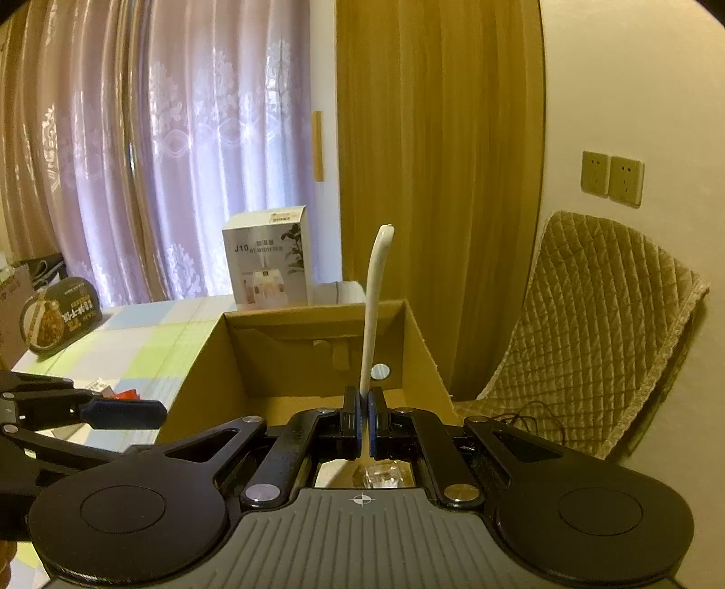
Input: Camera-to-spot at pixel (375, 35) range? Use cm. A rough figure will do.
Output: 50 cm.
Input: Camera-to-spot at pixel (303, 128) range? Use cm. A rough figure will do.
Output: 121 cm.
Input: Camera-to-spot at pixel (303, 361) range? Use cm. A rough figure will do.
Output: 40 cm.
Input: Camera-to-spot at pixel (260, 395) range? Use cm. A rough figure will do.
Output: 42 cm.
